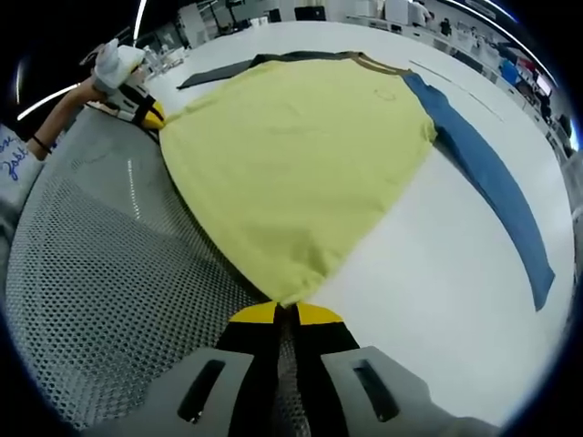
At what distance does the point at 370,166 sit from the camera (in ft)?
0.520

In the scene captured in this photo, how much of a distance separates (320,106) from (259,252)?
7.44 inches

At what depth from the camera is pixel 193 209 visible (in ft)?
0.548

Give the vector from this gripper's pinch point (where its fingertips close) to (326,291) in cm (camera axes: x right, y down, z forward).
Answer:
(1.5, -0.6, -0.5)

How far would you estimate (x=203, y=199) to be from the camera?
0.561ft

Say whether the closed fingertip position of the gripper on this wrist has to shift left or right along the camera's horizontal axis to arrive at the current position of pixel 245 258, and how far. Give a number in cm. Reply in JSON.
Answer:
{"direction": "left", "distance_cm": 4.3}

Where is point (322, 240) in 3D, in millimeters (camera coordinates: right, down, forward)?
(25, 16, 135)

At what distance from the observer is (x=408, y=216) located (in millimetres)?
135

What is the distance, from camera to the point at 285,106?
0.221m

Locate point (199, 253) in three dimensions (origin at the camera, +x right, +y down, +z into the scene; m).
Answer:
(-0.077, 0.031, 0.156)

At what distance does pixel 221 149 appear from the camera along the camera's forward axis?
0.200 metres

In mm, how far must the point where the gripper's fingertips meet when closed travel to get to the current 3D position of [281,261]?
31

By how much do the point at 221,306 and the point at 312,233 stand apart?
0.090 m

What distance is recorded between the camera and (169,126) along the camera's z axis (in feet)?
0.867

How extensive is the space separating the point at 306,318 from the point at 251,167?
142 mm

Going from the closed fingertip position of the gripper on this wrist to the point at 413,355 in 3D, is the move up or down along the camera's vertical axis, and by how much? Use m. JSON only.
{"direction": "down", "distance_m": 0.041}

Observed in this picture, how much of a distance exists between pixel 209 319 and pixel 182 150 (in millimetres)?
207

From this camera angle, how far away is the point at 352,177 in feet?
0.510

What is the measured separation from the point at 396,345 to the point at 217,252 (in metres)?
0.158

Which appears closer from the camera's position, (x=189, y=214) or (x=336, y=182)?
(x=336, y=182)

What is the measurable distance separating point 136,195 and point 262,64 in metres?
0.332

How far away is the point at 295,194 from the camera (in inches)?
6.18

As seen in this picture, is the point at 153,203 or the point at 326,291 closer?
the point at 326,291

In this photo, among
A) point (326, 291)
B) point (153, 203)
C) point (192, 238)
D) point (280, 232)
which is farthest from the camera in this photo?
point (153, 203)

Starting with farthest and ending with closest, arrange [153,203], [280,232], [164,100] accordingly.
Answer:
[164,100], [153,203], [280,232]

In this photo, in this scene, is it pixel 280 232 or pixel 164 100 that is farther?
pixel 164 100

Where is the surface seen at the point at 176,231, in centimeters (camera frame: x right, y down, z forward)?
(-11.2, 1.3, 17.0)
